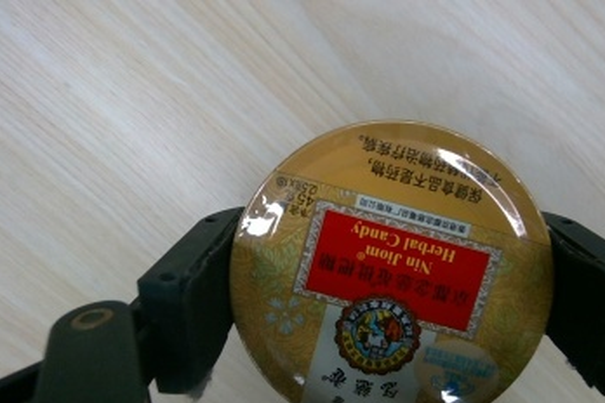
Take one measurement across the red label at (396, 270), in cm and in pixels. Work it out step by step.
True size: about 3.2 cm
Edge pixels: (314, 249), (477, 292)
Size in the image = sqrt((477 - 314)^2 + (292 - 249)^2) = 169 px
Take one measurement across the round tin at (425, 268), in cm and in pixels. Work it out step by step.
True size: about 6.3 cm
Edge pixels: (230, 268), (551, 268)
Size in the image = 551 - 230 = 321 px
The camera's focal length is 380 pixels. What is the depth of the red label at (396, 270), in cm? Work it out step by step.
Distance = focal length * true size / size in the image = 380 * 3.2 / 169 = 7.2 cm
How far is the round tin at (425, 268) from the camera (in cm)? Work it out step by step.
Distance = focal length * true size / size in the image = 380 * 6.3 / 321 = 7.5 cm
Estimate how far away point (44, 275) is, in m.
0.138
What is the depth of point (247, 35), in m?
0.131
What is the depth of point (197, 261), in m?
0.067
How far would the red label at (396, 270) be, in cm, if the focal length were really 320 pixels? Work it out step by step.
Distance = focal length * true size / size in the image = 320 * 3.2 / 169 = 6.1 cm
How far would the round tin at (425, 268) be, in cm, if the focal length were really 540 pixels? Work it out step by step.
Distance = focal length * true size / size in the image = 540 * 6.3 / 321 = 10.6 cm
